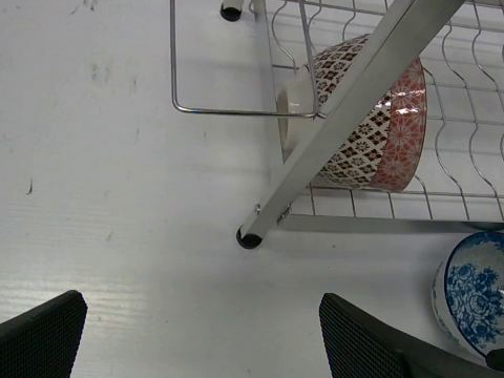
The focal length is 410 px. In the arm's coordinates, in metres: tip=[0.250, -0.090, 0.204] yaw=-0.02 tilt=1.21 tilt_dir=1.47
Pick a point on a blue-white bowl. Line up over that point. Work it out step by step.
Blue-white bowl: pixel (492, 286)
Spot straight below the gripper: (159, 347)
Error right in the picture ≈ 0.309 m
Error up in the picture ≈ 0.063 m
Picture right, in the arm's axes = (cos(yaw), sin(yaw)) = (cos(-0.02), sin(-0.02)) = (1.000, -0.020)
Picture up, in the arm's axes = (-sin(yaw), cos(yaw)) = (0.020, 1.000)
Move = error right · picture right + error up · picture up = 0.309 · (1.000, -0.020) + 0.063 · (0.020, 1.000) = (0.310, 0.057) m
Target = tip + move = (0.250, -0.090) + (0.310, 0.057) = (0.560, -0.033) m
Distance to move = √(0.310² + 0.057²) = 0.315 m
Lined up to begin with (within 0.02 m)? 0.315 ≥ 0.02, so no
